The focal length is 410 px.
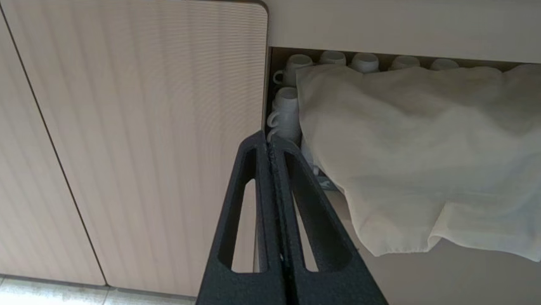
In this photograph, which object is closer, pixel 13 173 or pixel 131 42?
pixel 131 42

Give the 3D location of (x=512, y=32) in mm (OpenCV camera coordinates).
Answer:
(331, -165, 603)

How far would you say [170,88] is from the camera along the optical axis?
673mm

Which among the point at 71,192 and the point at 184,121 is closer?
the point at 184,121

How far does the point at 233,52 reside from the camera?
0.627 m

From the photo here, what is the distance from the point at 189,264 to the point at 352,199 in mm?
432

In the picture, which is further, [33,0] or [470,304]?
[470,304]

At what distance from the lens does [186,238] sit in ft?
3.075

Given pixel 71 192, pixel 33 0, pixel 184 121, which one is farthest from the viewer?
pixel 71 192

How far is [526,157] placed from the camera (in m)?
0.848

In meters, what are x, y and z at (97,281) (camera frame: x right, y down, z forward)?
(-0.484, 0.361, 1.102)

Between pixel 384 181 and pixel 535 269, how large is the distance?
0.397m

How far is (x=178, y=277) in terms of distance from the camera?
105.1cm

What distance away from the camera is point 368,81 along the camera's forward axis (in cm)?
92.2

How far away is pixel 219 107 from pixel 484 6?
15.95 inches

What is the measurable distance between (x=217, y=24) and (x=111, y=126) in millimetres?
285

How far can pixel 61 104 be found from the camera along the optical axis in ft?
2.317

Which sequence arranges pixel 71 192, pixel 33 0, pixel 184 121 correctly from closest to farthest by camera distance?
1. pixel 33 0
2. pixel 184 121
3. pixel 71 192

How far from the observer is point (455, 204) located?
900 millimetres

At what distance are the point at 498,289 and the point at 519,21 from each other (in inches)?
26.95

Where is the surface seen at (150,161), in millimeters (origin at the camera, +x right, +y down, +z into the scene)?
(-233, 17, 783)

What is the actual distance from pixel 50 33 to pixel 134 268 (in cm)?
64.0

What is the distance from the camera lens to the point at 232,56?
63.2cm
